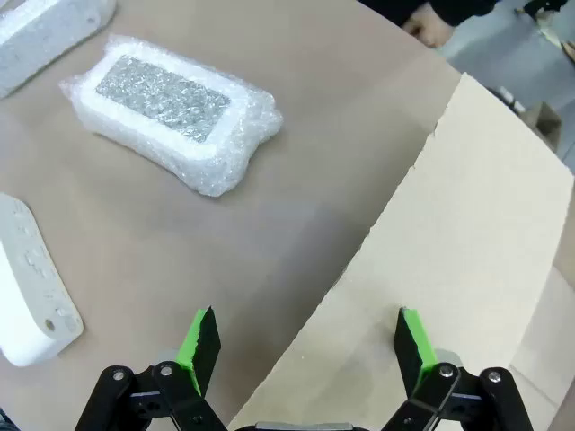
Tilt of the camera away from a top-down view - 12 deg
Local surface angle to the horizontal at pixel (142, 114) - 1 deg
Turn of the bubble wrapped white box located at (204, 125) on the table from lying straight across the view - 29 deg
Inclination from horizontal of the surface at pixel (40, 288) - 88 deg
